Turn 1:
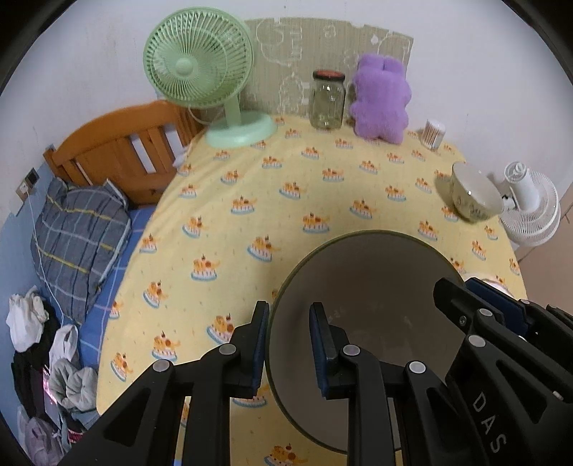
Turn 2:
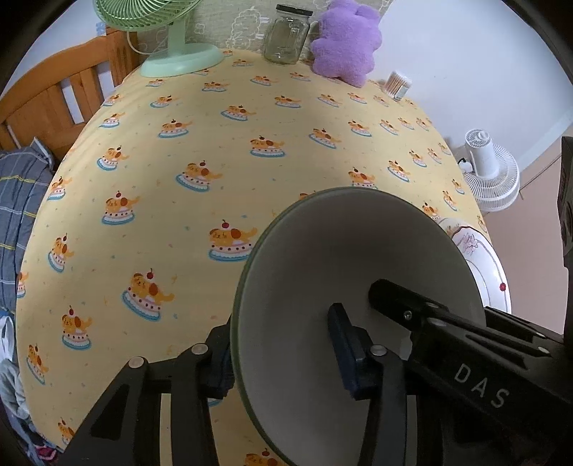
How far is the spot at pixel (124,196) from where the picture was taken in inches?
6.3
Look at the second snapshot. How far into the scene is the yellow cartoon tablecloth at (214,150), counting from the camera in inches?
8.0
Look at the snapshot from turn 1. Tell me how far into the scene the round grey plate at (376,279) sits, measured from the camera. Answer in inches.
5.3
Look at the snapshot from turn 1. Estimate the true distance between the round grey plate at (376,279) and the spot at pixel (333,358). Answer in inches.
3.0
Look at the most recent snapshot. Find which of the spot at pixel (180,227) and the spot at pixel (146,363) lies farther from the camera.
spot at pixel (180,227)
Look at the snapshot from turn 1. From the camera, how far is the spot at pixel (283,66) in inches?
15.6
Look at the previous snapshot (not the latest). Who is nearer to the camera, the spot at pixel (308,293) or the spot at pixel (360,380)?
spot at pixel (360,380)
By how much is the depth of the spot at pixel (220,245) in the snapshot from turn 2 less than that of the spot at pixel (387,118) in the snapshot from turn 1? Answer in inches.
8.3
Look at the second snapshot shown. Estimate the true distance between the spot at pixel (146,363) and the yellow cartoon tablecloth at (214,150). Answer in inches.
8.0
